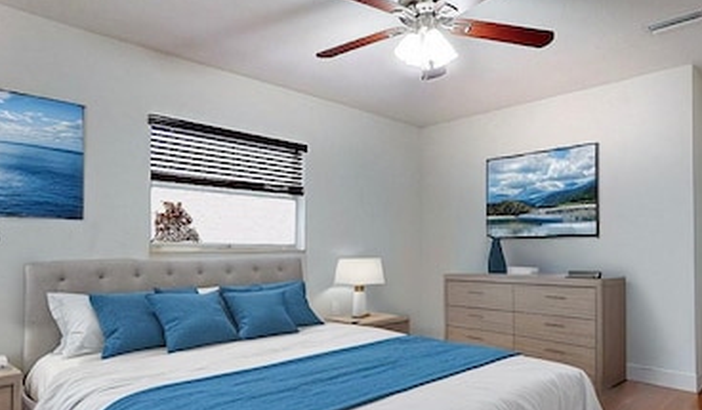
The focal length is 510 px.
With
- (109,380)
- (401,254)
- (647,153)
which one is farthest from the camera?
(401,254)

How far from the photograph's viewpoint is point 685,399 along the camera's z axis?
3.49 m

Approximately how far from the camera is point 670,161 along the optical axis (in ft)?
12.9

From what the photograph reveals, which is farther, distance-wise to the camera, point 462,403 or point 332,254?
point 332,254

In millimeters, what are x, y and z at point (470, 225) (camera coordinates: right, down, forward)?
(1275, 237, 5320)

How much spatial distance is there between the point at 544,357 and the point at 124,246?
11.1 ft

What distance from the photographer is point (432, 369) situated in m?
2.38

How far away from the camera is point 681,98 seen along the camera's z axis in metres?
3.86

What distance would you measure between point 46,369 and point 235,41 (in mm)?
2291

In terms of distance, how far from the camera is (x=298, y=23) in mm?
3245

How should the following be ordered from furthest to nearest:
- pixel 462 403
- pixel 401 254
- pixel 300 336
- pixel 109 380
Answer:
pixel 401 254, pixel 300 336, pixel 109 380, pixel 462 403

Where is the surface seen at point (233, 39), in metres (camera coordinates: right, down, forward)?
(-0.77, -1.09, 3.50)

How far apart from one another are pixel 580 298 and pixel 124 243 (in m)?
3.43

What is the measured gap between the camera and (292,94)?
4.59 metres

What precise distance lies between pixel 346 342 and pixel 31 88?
2.44 m

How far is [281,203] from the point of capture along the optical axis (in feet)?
15.0

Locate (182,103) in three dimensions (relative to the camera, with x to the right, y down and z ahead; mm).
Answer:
(-1235, -731, 3871)

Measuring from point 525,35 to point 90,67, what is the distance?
272 centimetres

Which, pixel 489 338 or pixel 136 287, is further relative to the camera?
pixel 489 338

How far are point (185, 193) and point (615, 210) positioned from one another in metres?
3.56

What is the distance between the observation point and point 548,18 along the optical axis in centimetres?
310

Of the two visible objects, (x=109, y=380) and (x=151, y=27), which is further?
(x=151, y=27)

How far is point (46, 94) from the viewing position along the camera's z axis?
3263mm
